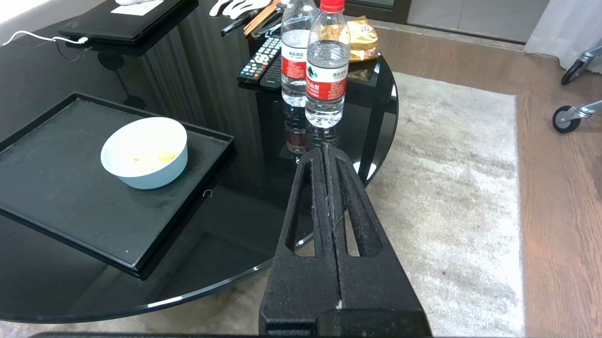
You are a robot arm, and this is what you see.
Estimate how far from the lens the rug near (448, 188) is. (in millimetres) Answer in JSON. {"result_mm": 1042}
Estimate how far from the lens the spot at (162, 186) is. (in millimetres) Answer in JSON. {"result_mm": 451}
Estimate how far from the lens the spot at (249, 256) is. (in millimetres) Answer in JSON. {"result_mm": 387}
